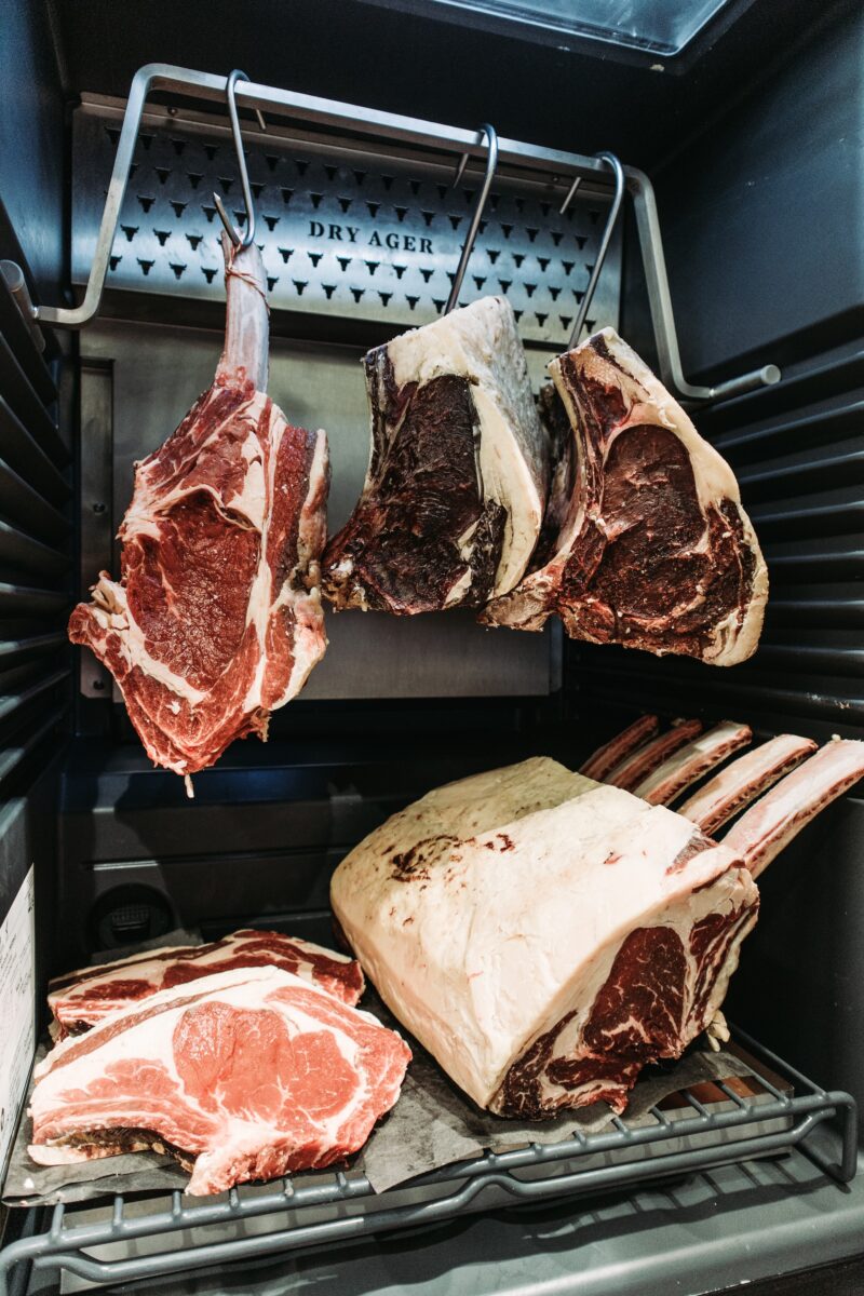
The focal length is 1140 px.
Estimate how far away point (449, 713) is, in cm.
102.8
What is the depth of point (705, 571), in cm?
79.5
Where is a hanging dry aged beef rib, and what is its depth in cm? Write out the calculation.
Location: (216, 558)
Opposite edges: (181, 772), (255, 247)
Apparent size = sqrt((255 - 181)^2 + (772 - 247)^2) = 530 px
Real size: about 35.3 cm
Depth = focal length * real size / apparent size = 1140 * 35.3 / 530 = 75.9 cm
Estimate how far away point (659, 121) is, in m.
0.929
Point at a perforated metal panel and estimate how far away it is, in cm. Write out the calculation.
Location: (337, 228)
Opposite edges: (77, 186), (617, 271)
Apparent size = sqrt((617 - 77)^2 + (271 - 186)^2) = 547 px
Real size: about 43.8 cm
Depth = focal length * real size / apparent size = 1140 * 43.8 / 547 = 91.3 cm
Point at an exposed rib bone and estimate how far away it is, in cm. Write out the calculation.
Location: (745, 780)
Opposite edges: (686, 818), (807, 738)
Apparent size = sqrt((807 - 686)^2 + (818 - 738)^2) = 145 px
Real size: about 10.0 cm
Depth = focal length * real size / apparent size = 1140 * 10.0 / 145 = 78.6 cm
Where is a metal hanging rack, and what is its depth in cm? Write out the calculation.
Location: (402, 136)
Opposite edges: (122, 131), (774, 369)
Apparent size = sqrt((774 - 122)^2 + (369 - 131)^2) = 694 px
Real size: about 49.3 cm
Depth = focal length * real size / apparent size = 1140 * 49.3 / 694 = 81.0 cm
